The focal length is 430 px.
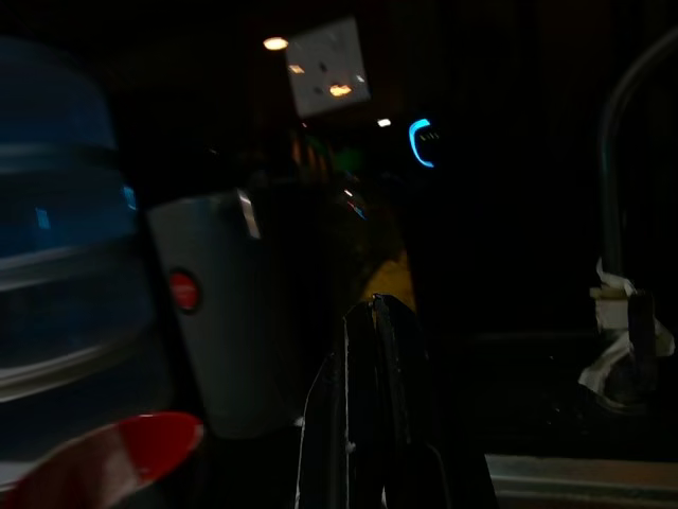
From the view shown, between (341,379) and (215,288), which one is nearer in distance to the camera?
(341,379)

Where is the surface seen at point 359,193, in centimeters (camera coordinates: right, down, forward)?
(1.6, -4.5, 39.8)

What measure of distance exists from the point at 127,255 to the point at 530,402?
1.441 ft

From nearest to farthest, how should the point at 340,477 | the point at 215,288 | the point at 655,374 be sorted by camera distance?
1. the point at 340,477
2. the point at 655,374
3. the point at 215,288

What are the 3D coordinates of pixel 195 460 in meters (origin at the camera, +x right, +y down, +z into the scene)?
(-0.101, 0.149, 0.291)

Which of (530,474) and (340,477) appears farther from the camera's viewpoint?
(530,474)

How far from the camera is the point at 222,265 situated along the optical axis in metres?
0.393

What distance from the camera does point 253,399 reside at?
0.412 m

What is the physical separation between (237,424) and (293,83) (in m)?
0.355

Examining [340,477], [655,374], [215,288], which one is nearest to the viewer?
[340,477]

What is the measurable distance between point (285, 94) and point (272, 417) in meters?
0.336

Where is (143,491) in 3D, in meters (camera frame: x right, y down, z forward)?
(-0.119, 0.149, 0.254)

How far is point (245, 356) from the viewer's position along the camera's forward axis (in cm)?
40.7

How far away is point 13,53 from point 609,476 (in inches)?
24.14

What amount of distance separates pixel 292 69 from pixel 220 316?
0.881 feet

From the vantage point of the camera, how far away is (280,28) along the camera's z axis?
0.458 meters

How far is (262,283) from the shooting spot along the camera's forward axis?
0.408m

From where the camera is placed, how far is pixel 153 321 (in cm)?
50.4

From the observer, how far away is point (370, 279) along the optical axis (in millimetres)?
417

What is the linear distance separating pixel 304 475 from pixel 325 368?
0.075 ft

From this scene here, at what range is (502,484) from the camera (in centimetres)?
34.2

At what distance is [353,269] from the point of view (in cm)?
42.1

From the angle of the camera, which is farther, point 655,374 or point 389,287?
point 389,287
